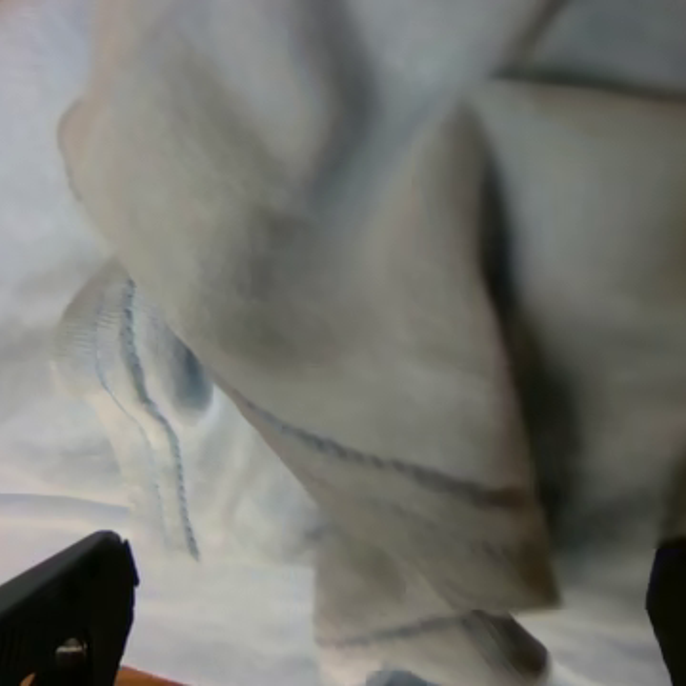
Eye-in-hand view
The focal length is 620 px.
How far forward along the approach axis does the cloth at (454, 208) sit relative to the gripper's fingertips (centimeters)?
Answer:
1.8 centimeters
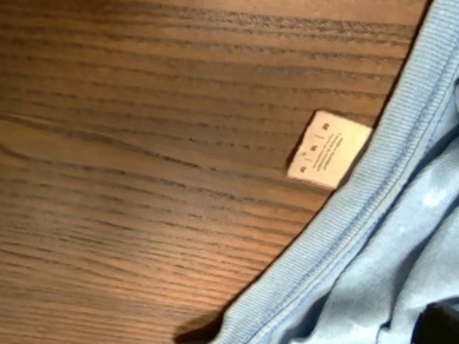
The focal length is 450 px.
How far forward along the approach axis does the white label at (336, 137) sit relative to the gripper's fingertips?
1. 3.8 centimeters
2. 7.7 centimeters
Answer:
2
